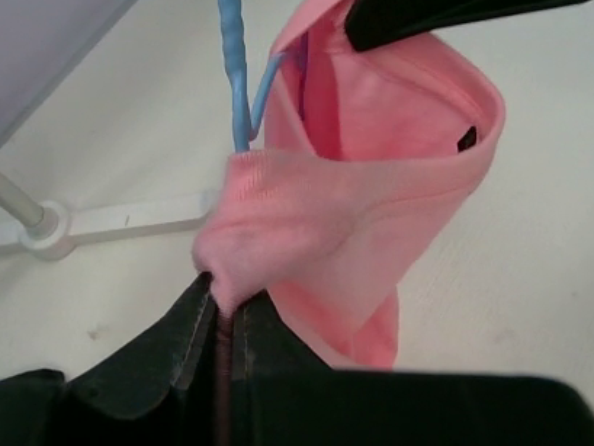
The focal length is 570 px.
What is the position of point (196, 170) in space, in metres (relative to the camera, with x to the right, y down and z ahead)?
(-0.107, -0.055, 0.598)

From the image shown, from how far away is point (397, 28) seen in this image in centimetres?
19.6

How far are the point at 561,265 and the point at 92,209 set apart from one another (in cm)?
44.4

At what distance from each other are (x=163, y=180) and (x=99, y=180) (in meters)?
0.074

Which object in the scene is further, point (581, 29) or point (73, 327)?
point (581, 29)

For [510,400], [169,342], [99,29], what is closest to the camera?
[510,400]

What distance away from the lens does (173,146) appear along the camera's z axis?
0.617 m

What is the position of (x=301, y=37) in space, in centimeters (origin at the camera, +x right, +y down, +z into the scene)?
(0.1, -6.8, 20.7)

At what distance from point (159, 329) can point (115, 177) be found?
53.7 centimetres

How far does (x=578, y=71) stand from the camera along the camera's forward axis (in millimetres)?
603

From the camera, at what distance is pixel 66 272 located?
55.8 cm

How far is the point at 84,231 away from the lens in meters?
0.554

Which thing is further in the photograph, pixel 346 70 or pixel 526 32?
pixel 526 32

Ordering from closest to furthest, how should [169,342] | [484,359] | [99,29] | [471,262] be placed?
[169,342] < [484,359] < [471,262] < [99,29]

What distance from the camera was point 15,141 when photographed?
0.648 meters

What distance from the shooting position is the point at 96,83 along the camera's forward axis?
2.219 ft

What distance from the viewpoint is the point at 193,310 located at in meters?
0.115

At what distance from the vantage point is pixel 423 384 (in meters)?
0.035

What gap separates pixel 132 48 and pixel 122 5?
92 millimetres

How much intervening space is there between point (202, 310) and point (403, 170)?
0.078 metres

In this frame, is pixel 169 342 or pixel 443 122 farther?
pixel 443 122

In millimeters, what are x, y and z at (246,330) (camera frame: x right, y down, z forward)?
(-9, 19, 102)

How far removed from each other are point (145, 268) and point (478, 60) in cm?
41.3
